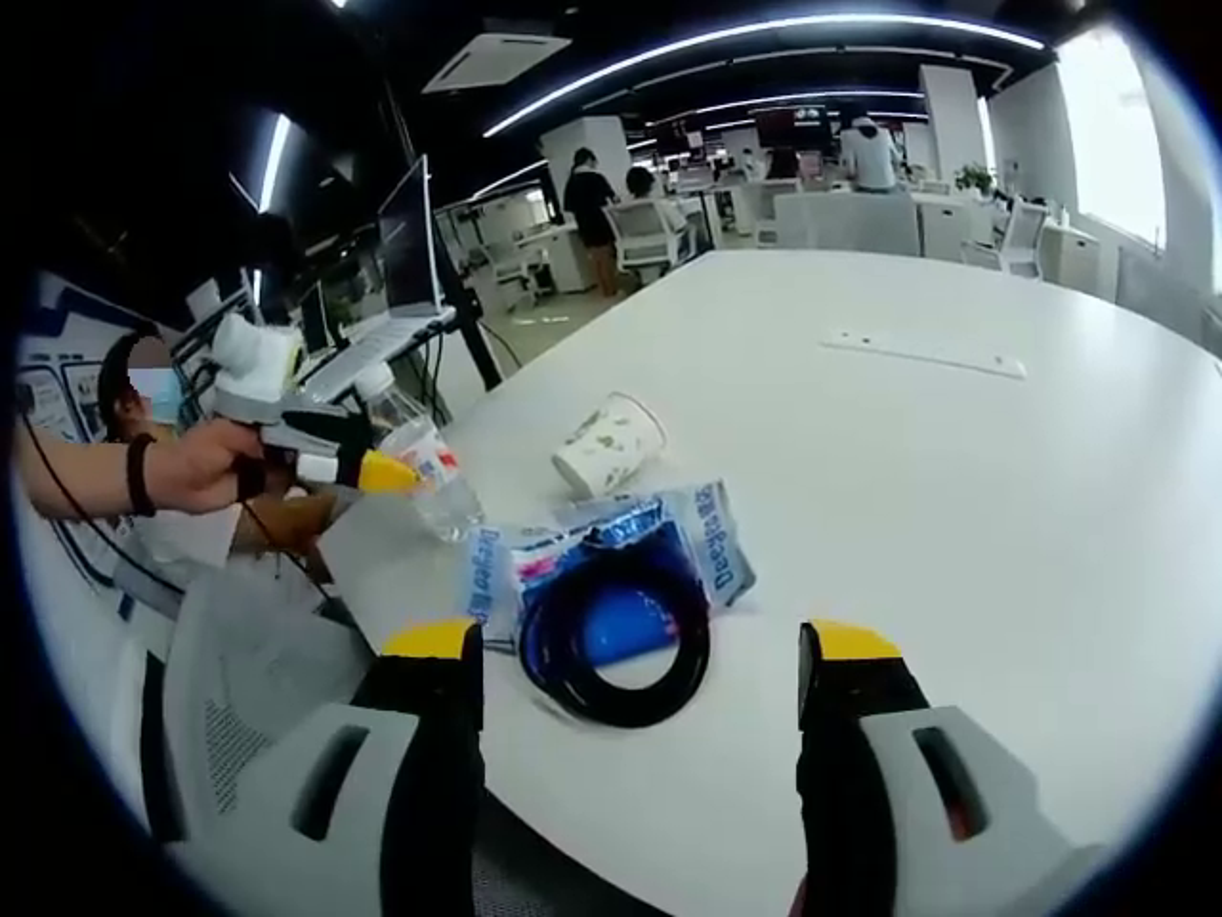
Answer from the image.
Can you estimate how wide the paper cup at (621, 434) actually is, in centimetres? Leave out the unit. 5.9
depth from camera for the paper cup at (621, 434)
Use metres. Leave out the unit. 0.327
